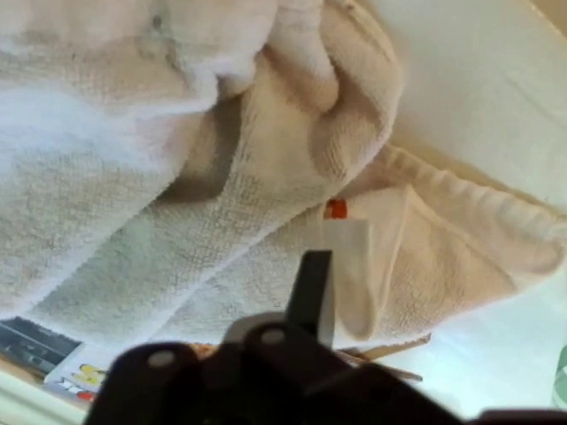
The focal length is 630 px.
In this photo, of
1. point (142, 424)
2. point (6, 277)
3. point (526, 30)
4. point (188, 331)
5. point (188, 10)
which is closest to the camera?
point (142, 424)

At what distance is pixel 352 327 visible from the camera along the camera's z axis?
0.26 meters

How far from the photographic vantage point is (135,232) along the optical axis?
242mm

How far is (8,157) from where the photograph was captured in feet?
0.72

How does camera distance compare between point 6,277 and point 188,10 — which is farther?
point 6,277

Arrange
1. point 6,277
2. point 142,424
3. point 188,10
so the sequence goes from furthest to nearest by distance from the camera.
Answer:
point 6,277
point 188,10
point 142,424

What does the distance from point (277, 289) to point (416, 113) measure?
0.09 m

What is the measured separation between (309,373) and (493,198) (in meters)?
0.20

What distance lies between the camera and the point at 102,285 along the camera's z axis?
0.853 ft

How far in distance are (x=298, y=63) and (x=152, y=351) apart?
0.15 meters

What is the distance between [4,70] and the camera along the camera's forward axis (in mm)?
194

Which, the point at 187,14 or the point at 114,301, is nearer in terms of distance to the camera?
the point at 187,14

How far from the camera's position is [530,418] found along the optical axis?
92 mm

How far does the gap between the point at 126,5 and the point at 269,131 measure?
0.233 ft

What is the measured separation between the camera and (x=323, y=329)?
5.24 inches

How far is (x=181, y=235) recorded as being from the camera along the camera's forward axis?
0.765 ft

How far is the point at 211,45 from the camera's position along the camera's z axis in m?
0.19

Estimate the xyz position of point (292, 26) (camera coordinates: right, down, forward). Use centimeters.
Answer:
(0.3, -6.6, 22.2)

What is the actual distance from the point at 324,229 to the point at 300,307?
116 millimetres

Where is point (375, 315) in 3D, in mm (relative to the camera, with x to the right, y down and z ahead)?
(39, 43, 263)

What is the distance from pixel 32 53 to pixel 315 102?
0.10 m

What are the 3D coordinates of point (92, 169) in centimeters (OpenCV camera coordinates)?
(-6.1, -1.4, 21.8)

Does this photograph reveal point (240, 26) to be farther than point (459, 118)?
No
